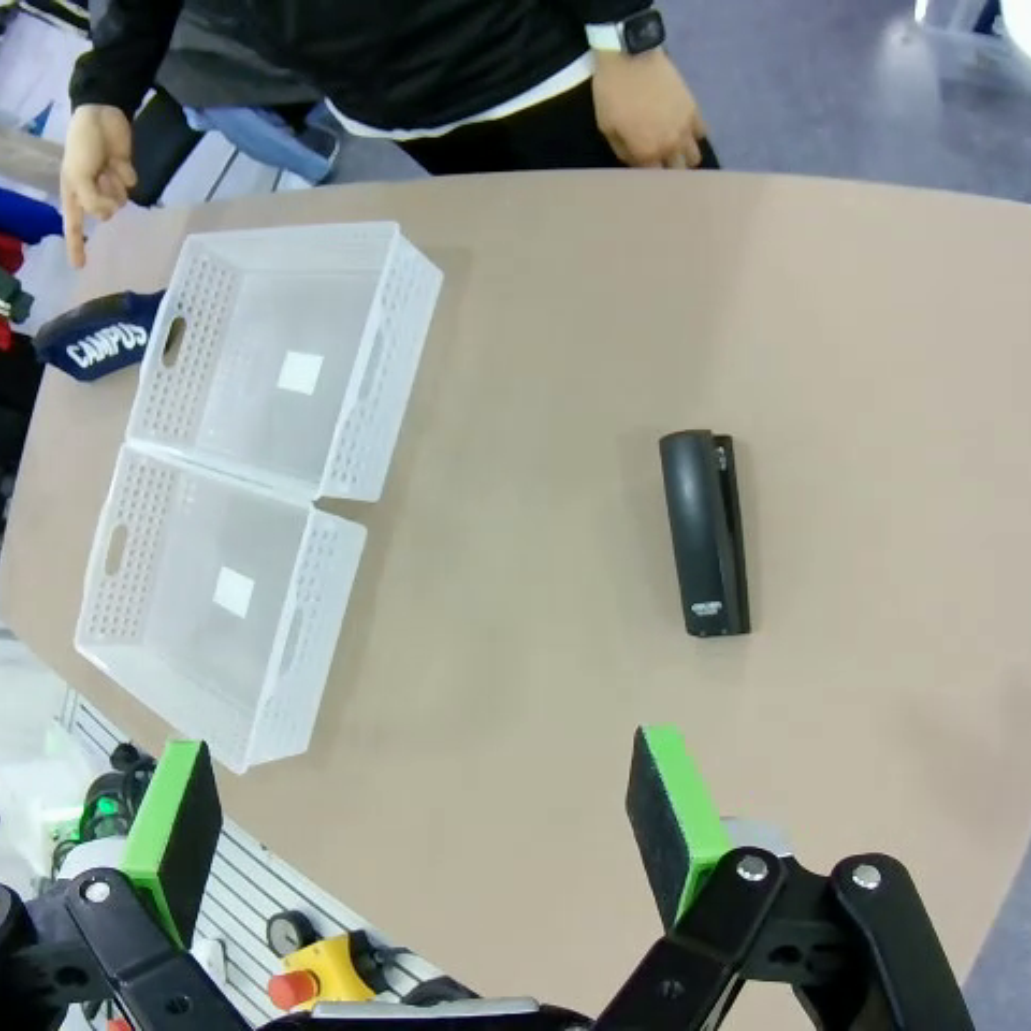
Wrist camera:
The longest side of the black stapler at [699, 456] is approximately 11 cm.
Of the small white label at [303, 366] and the black stapler at [699, 456], the more remote from the camera is the small white label.
